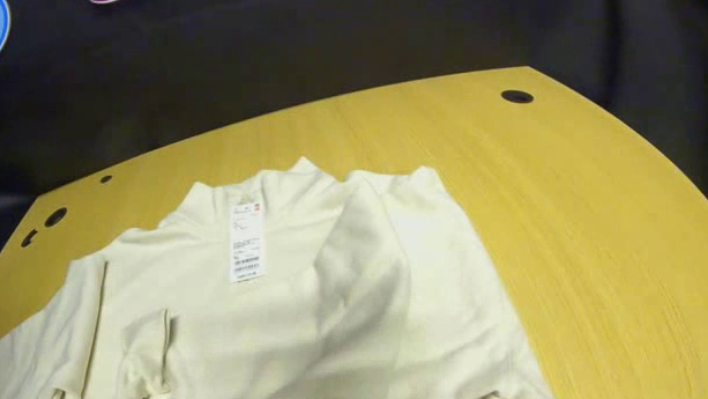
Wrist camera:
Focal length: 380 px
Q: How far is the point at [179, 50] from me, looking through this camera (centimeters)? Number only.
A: 50
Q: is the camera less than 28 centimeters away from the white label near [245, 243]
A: no
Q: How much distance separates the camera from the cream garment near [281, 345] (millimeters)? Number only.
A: 275
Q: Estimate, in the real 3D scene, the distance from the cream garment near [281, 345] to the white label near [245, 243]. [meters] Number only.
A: 0.15
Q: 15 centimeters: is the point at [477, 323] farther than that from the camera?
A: yes
